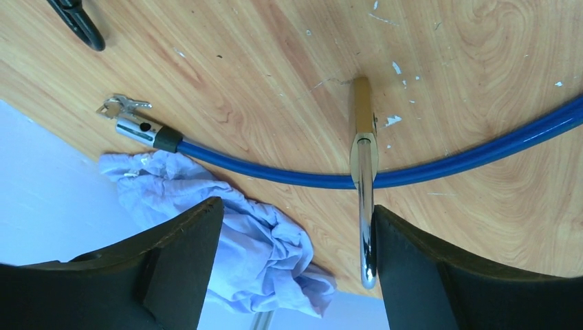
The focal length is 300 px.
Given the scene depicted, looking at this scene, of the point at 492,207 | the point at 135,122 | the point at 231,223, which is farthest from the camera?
the point at 231,223

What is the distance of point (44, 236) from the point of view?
1.380 feet

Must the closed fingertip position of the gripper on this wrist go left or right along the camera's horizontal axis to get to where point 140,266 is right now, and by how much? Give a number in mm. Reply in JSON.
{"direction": "left", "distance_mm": 38}

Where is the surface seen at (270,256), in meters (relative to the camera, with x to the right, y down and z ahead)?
(-0.038, 0.128, 0.429)

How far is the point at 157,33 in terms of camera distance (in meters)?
0.207

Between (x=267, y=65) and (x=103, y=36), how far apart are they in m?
0.137

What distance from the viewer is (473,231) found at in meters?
0.284

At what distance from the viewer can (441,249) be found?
87 millimetres

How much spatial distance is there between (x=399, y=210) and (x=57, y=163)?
483 mm

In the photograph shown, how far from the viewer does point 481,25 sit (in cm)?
13.7

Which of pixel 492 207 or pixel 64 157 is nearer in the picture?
pixel 492 207

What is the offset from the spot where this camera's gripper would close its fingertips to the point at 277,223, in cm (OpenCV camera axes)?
(-2.5, 5.7, 25.3)

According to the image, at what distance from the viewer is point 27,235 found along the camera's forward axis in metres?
0.406

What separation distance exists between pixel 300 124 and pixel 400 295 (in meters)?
0.161

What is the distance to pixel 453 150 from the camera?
8.14 inches

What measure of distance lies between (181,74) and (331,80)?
123 millimetres

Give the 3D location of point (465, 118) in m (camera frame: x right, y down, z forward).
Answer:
(0.104, -0.031, 0.182)

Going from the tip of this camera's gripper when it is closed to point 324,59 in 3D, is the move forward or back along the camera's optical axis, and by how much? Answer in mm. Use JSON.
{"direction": "forward", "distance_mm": 31}

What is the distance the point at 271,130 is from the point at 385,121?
0.098m

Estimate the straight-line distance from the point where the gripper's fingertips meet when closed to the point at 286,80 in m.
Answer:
0.096

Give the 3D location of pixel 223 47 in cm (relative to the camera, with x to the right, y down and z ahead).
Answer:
(-4.9, -8.1, 19.8)

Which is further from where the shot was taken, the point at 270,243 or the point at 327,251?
the point at 327,251

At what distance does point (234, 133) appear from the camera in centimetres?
27.8

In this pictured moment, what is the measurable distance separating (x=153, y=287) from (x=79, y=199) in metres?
0.483

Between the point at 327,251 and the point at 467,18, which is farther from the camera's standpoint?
the point at 327,251

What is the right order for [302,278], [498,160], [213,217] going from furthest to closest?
[302,278]
[498,160]
[213,217]

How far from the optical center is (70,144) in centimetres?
44.5
